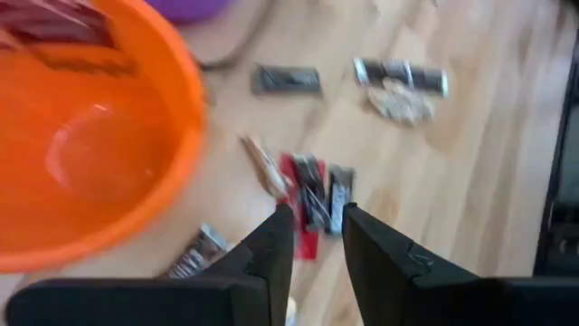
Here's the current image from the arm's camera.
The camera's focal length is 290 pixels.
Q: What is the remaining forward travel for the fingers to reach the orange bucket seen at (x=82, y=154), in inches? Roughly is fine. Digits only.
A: 6
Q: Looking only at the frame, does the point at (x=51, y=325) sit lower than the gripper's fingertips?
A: yes
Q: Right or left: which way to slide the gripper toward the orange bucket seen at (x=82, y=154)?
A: left
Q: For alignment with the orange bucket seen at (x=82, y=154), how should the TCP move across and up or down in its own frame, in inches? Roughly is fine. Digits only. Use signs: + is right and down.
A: [-8, 1]
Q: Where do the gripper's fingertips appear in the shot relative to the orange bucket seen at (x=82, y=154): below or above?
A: below
